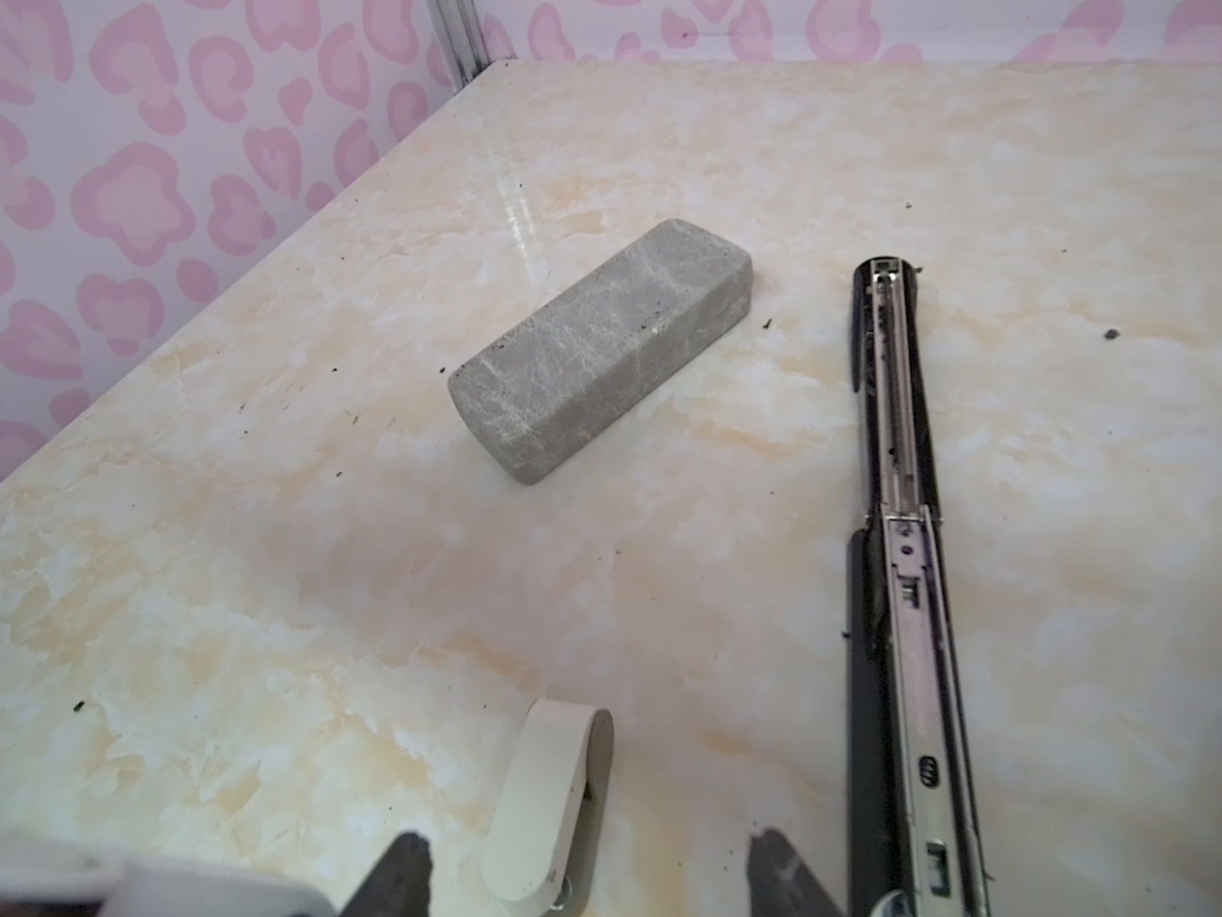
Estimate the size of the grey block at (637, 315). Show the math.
True size ≈ 16.1 cm
Endpoints: (479, 438), (731, 244)
Apparent size = √((731 - 479)² + (438 - 244)²) = 318 px
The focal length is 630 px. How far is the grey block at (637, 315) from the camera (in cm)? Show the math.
Depth = focal length · true size / apparent size = 630 · 16.1 / 318 = 31.9 cm
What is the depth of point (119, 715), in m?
0.297
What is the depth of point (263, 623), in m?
0.308
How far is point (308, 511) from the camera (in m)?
0.344
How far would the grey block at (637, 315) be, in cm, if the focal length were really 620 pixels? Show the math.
Depth = focal length · true size / apparent size = 620 · 16.1 / 318 = 31.4 cm
